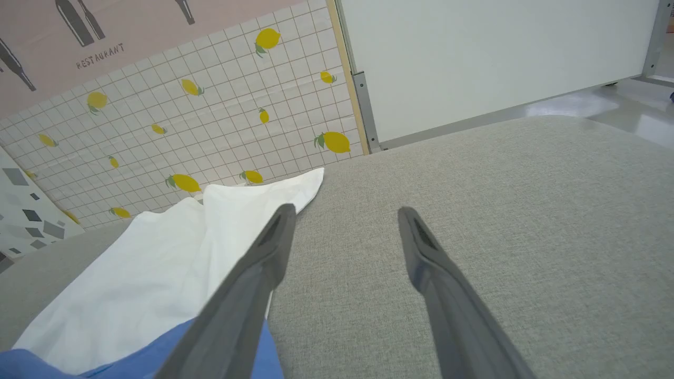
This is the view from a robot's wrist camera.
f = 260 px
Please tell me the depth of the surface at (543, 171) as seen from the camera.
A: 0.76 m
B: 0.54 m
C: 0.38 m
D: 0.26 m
D
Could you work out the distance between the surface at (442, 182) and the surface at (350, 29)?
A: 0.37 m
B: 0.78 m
B
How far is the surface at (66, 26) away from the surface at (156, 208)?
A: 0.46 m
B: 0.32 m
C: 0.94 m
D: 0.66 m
D
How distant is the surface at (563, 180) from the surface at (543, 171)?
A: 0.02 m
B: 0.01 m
A
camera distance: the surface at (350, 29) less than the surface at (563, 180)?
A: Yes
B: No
B
